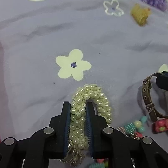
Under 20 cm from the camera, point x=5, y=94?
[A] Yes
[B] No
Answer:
A
